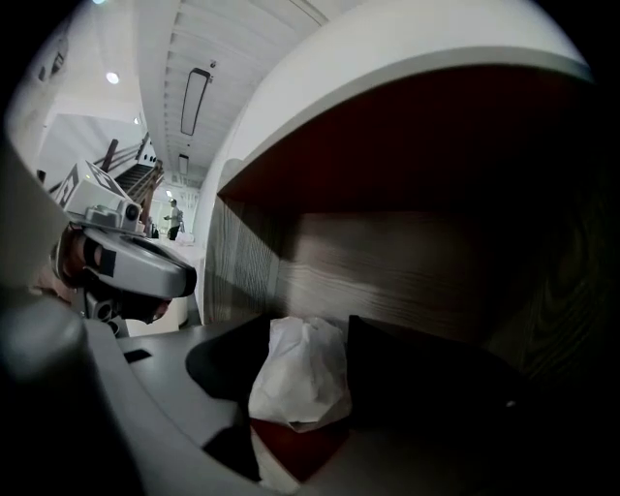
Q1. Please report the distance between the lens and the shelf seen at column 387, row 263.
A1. around 14.8 centimetres

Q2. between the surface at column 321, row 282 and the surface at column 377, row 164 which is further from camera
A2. the surface at column 321, row 282

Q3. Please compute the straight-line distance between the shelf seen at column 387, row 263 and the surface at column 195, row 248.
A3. around 141.9 centimetres

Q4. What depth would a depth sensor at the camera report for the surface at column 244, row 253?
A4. around 22.9 centimetres

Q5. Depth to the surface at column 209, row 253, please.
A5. around 19.1 centimetres

